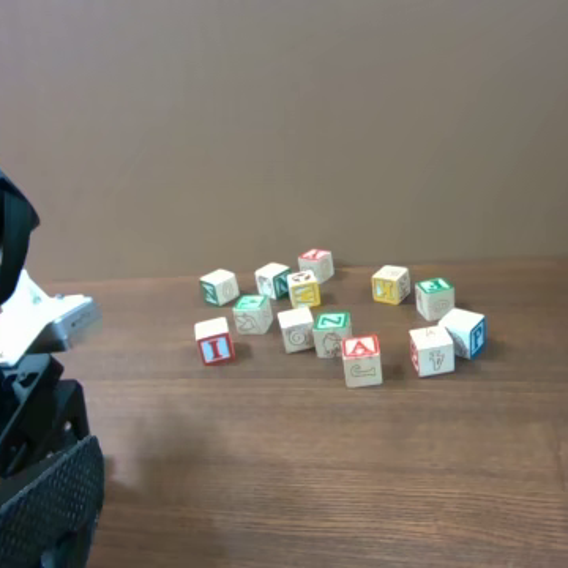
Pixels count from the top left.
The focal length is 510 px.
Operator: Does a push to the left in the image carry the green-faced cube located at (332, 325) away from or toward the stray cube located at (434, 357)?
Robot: away from
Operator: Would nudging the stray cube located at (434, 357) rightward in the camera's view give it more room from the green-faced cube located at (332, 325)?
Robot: yes
